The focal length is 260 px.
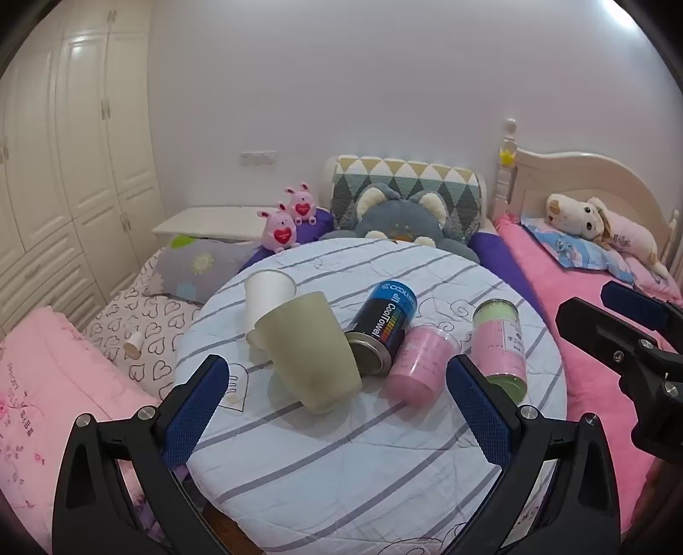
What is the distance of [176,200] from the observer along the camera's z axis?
163.9 cm

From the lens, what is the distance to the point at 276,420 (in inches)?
9.27

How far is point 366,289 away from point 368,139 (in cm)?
101.2

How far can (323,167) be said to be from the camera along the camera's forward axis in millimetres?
1162

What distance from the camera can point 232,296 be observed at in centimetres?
40.4

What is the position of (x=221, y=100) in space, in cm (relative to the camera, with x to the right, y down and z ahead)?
(-67.1, -106.1, 117.0)

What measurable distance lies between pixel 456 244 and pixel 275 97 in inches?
45.27

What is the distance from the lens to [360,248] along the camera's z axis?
0.54m

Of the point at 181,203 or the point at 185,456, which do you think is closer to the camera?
the point at 185,456

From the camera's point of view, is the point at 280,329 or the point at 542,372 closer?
the point at 280,329

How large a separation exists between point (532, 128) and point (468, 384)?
1.40m

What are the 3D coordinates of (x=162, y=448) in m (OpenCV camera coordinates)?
(-0.051, 0.050, 0.053)

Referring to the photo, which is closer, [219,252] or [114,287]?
[219,252]

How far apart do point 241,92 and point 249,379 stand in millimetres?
1506

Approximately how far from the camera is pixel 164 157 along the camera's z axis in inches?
57.56

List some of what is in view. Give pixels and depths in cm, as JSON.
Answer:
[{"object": "round table", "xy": [341, 469], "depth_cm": 19.4}, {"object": "green cup", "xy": [309, 350], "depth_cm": 22.4}]

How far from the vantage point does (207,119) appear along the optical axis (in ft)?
4.12

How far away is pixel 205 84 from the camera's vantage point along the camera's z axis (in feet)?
3.67
